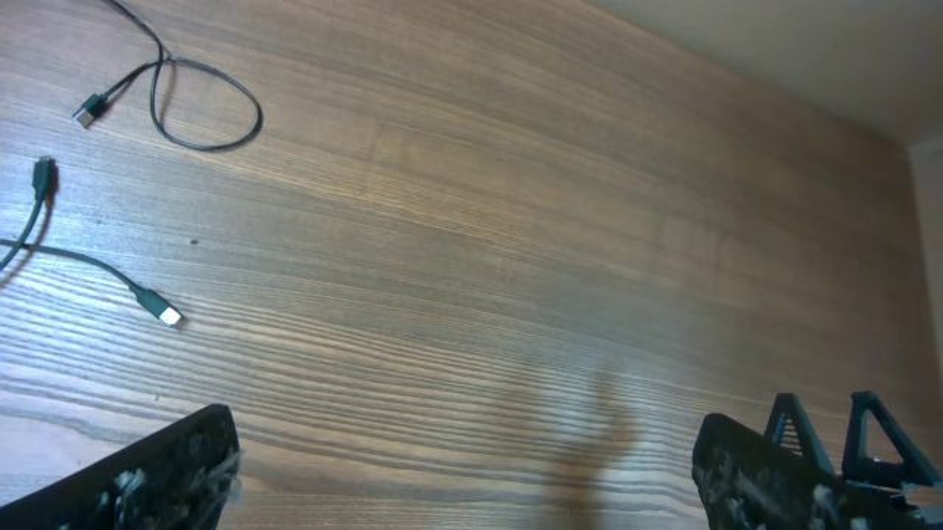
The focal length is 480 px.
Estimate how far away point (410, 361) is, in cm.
46.9
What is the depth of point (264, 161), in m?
0.460
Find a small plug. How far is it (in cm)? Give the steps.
Pixel: (93, 108)
Opposite edges: (79, 122), (104, 97)
Apparent size = sqrt((104 - 79)^2 + (122 - 97)^2) = 35 px
True size ≈ 3.0 cm
Depth = focal length * true size / apparent size = 480 * 3.0 / 35 = 41.1 cm
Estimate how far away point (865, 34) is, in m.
0.677
